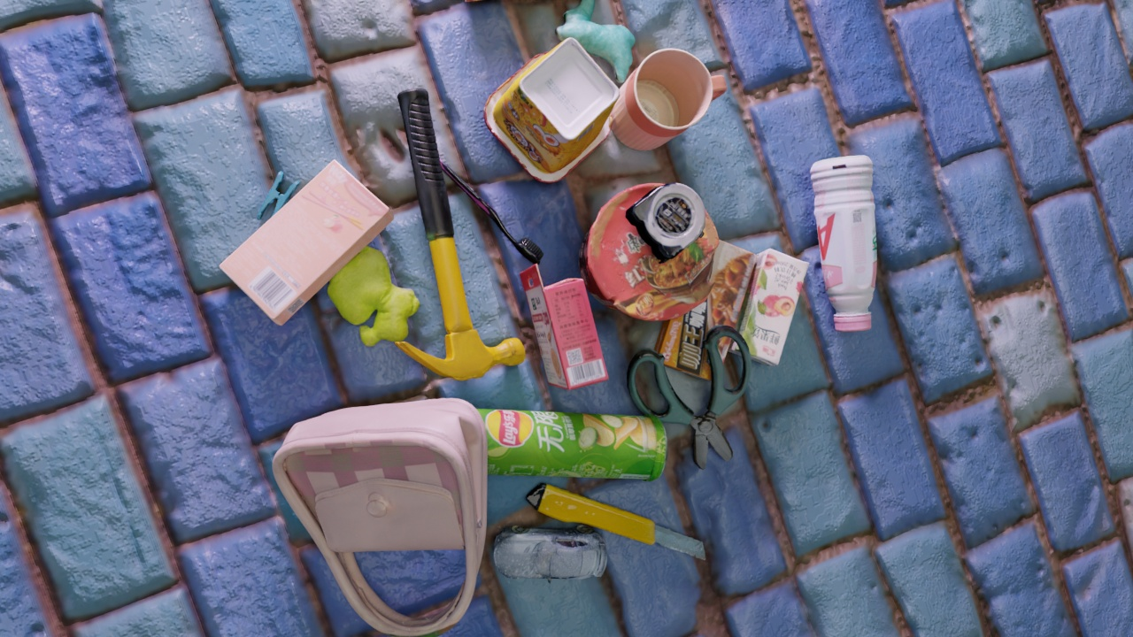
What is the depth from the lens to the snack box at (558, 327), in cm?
83.0
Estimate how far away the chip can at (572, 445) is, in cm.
84.8
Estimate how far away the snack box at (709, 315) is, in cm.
91.0
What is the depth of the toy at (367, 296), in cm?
82.9
